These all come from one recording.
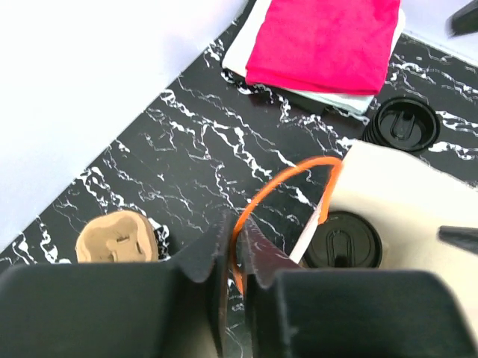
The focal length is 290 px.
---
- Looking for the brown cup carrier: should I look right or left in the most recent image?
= left
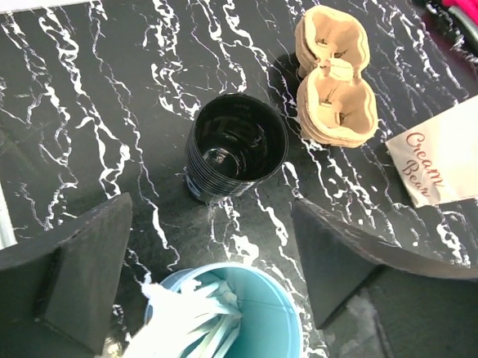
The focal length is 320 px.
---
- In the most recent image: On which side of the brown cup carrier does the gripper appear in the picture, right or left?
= left
